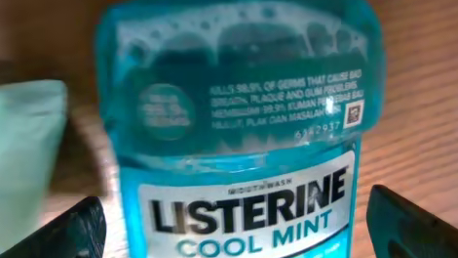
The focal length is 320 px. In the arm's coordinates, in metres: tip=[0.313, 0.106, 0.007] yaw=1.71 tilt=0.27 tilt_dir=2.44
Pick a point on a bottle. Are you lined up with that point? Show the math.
Bottle: at (239, 56)
Going straight down, the gripper lands at: (228, 221)
Offset right in the picture ≈ -0.002 m
Offset up in the picture ≈ 0.051 m
Picture right, in the arm's axes = (cos(yaw), sin(yaw)) = (cos(1.71), sin(1.71)) = (-0.139, 0.990)
Picture up, in the arm's axes = (-sin(yaw), cos(yaw)) = (-0.990, -0.139)
Move = offset right × picture right + offset up × picture up = -0.002 × (-0.139, 0.990) + 0.051 × (-0.990, -0.139) = (-0.050, -0.009) m
Goal = tip + move = (0.313, 0.106) + (-0.050, -0.009) = (0.263, 0.097) m
Distance to move = √((-0.050)² + (-0.009)²) = 0.051 m
Lined up (within 0.02 m)? 0.051 ≥ 0.02, so no
